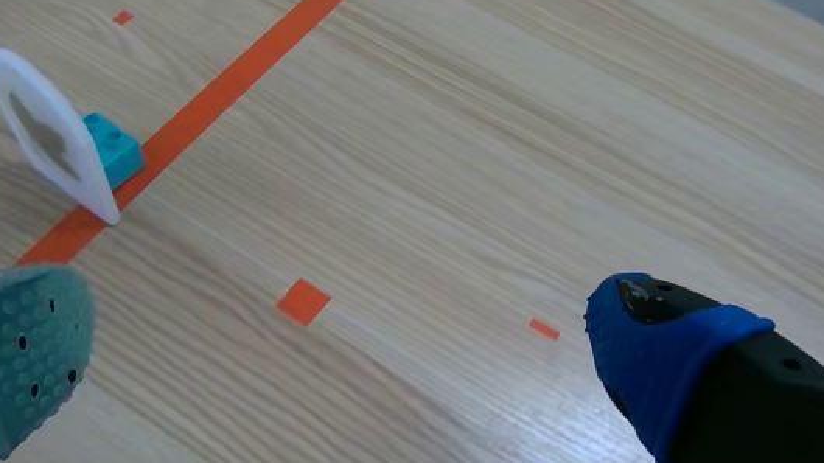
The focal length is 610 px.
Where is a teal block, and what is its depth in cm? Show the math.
Pixel: (122, 159)
Endpoints: (105, 117), (129, 176)
Span in the image = sqrt((129 - 105)^2 + (176 - 117)^2) = 64 px
Real span ≈ 3.3 cm
Depth = focal length * real span / span in the image = 610 * 3.3 / 64 = 31.5 cm
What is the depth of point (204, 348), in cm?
28.4
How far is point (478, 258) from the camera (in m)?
0.321
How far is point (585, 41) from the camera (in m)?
0.402
